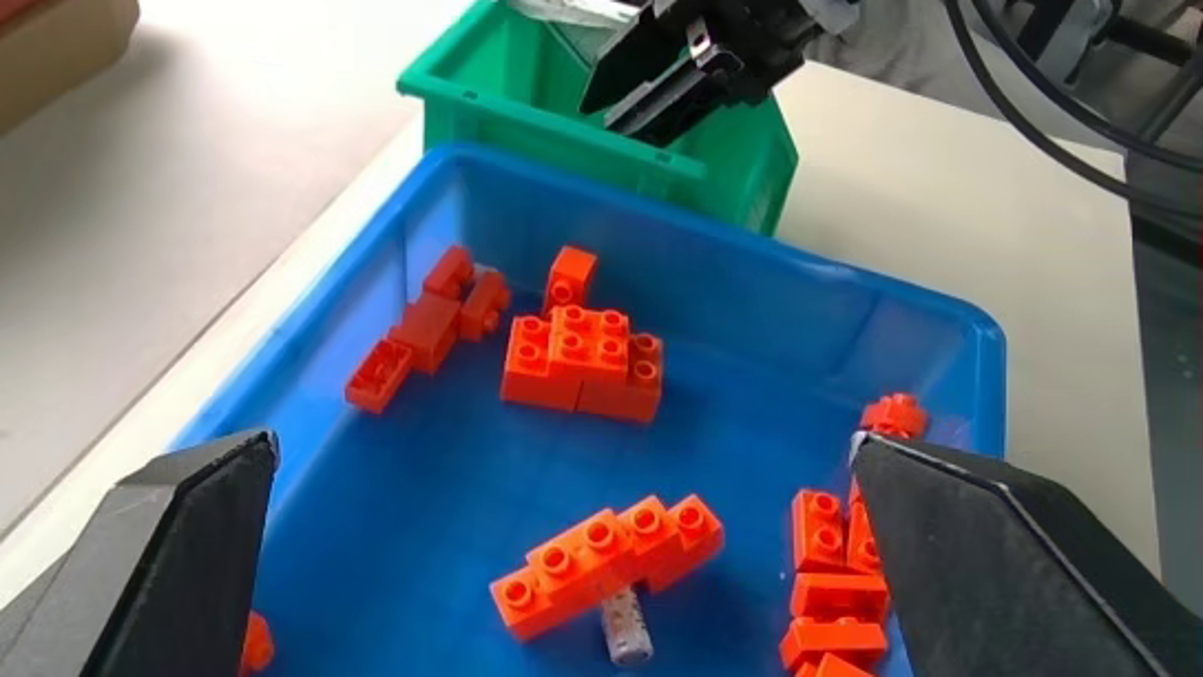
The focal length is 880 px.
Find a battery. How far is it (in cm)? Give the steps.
Pixel: (624, 629)
Edge pixels: (613, 597), (636, 666)
Size in the image = √((636 − 613)² + (666 − 597)²) = 73 px
Actual size ≈ 2.2 cm
Depth = focal length × actual size ÷ size in the image = 880 × 2.2 ÷ 73 = 26.5 cm
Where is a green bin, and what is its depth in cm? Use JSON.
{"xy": [492, 49], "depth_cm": 41.1}
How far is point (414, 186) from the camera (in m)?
0.332
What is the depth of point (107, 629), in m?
0.062
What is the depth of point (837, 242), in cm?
43.0
